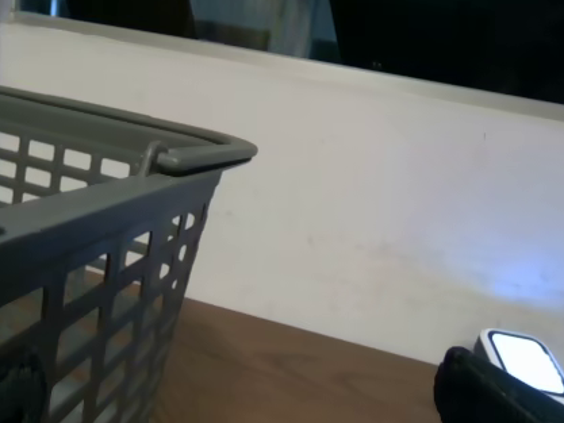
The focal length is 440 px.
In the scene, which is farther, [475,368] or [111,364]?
[111,364]

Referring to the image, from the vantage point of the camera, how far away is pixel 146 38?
0.615 metres

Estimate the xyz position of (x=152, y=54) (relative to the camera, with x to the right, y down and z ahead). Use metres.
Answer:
(-0.182, -0.219, 0.600)

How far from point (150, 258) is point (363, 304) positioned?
1.611ft

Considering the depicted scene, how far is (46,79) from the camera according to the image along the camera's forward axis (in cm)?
62.1

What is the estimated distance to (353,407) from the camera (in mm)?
502

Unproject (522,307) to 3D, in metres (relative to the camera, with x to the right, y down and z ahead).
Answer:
(0.319, 0.128, 0.615)

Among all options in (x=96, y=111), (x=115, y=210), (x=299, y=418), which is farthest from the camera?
(x=299, y=418)

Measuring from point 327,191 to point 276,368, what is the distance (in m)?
0.242

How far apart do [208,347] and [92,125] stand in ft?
1.080

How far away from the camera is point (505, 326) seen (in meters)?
0.624

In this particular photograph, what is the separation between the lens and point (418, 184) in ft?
1.958

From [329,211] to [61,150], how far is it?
37.3 cm

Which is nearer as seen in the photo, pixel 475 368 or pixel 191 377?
pixel 475 368

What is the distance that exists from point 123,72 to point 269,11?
0.222m

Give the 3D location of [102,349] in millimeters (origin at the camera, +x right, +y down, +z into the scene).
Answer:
(-75, 57, 176)

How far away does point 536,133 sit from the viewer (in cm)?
56.8

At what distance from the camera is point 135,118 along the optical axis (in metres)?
0.331

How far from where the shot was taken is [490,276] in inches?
24.07

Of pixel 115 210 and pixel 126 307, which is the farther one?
pixel 126 307

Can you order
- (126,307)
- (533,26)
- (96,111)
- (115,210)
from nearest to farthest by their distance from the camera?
(115,210), (126,307), (96,111), (533,26)

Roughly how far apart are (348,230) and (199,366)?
0.269 metres

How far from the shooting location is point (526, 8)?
578 millimetres
